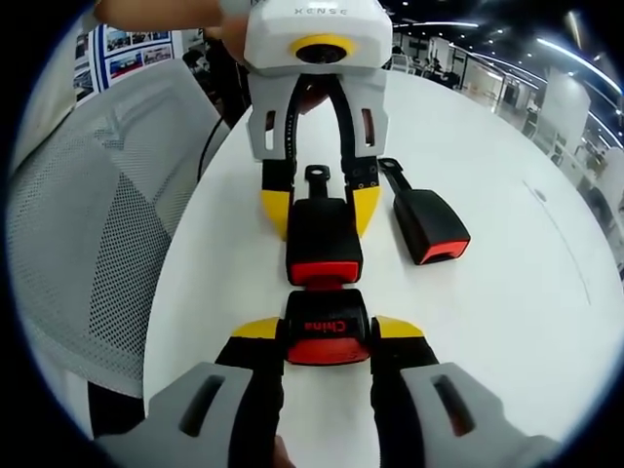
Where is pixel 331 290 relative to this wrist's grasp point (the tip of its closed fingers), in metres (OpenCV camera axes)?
(0.004, -0.026, 0.002)

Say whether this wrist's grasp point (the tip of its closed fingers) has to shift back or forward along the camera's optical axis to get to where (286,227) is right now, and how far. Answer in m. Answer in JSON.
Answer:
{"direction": "forward", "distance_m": 0.031}

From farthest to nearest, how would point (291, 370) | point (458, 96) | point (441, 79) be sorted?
1. point (441, 79)
2. point (458, 96)
3. point (291, 370)

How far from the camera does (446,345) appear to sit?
4.47 inches

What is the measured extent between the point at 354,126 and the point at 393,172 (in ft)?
0.375

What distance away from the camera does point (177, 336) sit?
115mm

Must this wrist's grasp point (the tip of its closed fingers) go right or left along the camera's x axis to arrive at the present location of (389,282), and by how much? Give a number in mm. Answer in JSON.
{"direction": "right", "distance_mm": 51}

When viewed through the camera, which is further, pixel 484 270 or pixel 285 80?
pixel 484 270

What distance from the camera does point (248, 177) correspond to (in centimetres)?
23.4

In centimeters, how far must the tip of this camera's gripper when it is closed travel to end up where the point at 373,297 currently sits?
4.3

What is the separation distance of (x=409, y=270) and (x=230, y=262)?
14.8cm

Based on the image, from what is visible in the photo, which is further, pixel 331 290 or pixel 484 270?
pixel 484 270

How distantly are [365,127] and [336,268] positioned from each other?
97 mm

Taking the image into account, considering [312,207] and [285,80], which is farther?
[312,207]

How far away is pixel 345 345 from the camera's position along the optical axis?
3.90 inches

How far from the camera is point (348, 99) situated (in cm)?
11.1

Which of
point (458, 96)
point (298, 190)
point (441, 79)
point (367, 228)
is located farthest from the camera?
point (441, 79)

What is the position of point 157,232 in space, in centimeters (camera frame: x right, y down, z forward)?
(-17.4, -0.1, 17.6)

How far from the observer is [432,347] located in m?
0.114

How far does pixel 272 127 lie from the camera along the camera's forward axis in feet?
0.396

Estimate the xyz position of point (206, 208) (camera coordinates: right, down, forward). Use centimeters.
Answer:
(-12.2, -2.8, 20.3)

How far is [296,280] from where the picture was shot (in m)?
0.136

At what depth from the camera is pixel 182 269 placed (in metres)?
0.153

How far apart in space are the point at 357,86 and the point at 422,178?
0.170 meters

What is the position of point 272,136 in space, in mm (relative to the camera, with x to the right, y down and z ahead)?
(-30, -64, 125)

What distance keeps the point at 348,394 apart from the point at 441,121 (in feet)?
1.749

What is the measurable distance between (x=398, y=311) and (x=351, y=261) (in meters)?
0.054
